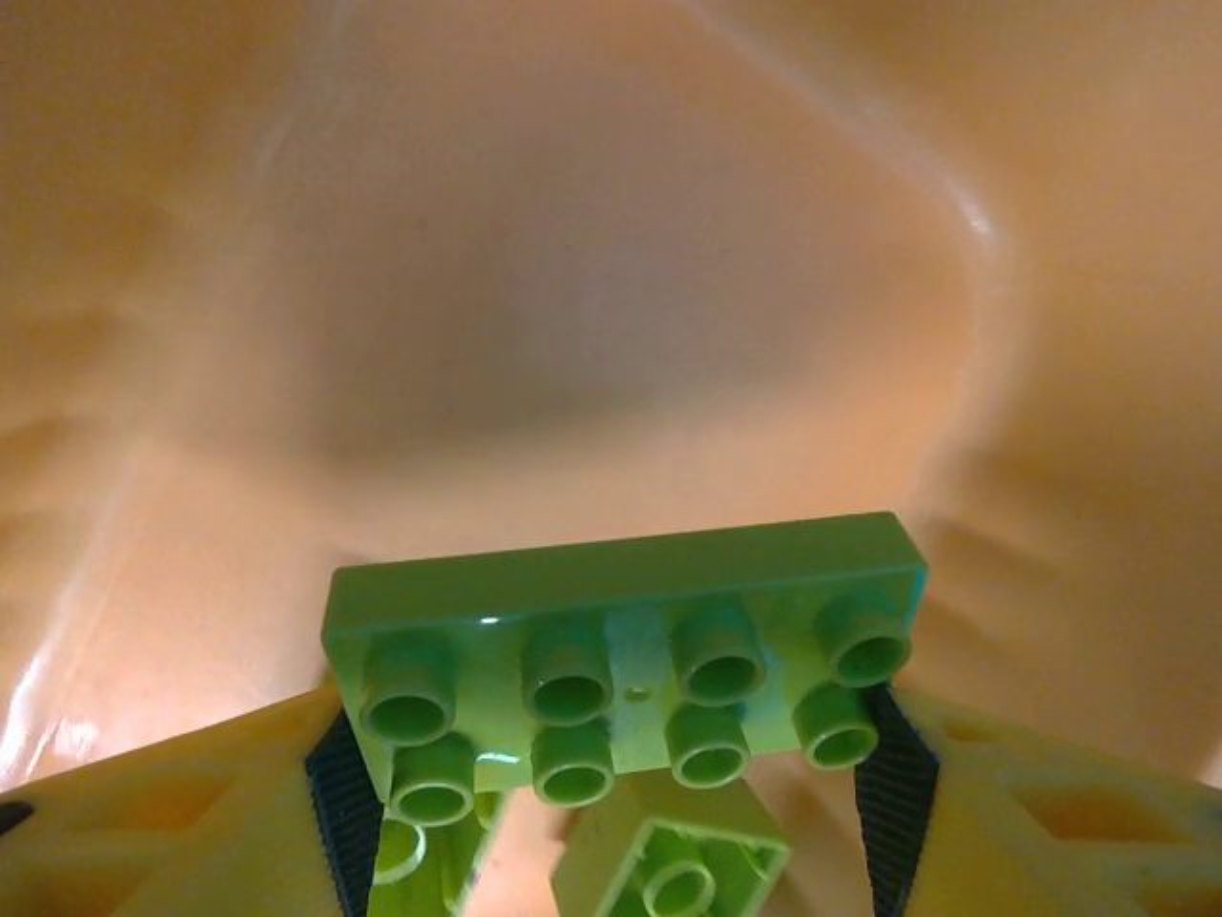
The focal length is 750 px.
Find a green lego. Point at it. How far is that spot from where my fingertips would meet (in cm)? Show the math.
Where the fingertips would meet: at (621, 730), depth ~ 9.3 cm
Green lego: at (558, 669), depth ~ 7.3 cm
Ahead = object depth - fingertip depth = 7.3 - 9.3 = -2.0 cm
Right of the fingertips ~ -0.6 cm
Down from the fingertips ~ -1.3 cm
Straight-line distance = sqrt(ahead**2 + right**2 + down**2) = sqrt((-2.0)**2 + (-0.6)**2 + (-1.3)**2) = 2.5 cm
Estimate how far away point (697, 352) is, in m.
0.13
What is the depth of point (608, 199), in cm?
11.7
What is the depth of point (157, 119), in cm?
9.0
